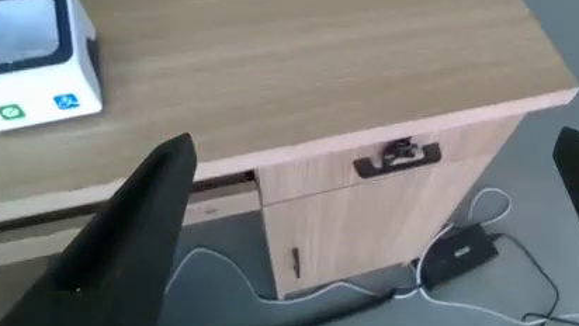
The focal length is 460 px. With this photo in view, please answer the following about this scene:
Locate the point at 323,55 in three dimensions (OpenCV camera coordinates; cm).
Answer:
(4.0, -11.9, 50.9)

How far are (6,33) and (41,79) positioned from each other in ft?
0.191

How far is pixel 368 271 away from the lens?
1053 millimetres

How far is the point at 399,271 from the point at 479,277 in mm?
203

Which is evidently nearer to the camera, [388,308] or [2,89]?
[2,89]

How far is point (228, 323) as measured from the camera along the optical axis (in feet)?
3.534

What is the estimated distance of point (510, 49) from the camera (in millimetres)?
510

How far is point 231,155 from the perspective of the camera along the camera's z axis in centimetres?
44.4

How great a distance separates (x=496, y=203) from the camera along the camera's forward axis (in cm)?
118.6

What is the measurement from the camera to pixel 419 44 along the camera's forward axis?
516 mm

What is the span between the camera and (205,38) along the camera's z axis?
20.42 inches

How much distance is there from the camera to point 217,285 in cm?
111.3

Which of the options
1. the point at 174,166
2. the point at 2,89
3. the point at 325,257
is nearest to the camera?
the point at 174,166

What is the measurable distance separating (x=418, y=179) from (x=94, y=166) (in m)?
0.405

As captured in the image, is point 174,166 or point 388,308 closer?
point 174,166

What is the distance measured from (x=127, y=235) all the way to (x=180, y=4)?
0.500 m

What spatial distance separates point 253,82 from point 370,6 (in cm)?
18.2

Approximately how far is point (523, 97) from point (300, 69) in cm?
24.5

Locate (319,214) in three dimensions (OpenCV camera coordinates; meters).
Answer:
(0.045, 0.074, 0.657)

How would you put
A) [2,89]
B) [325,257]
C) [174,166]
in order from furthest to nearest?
[325,257] → [2,89] → [174,166]

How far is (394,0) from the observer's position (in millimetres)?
556

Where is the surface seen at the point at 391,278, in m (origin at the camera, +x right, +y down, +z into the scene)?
(0.254, 0.287, 1.111)

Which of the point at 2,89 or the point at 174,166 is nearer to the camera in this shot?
the point at 174,166
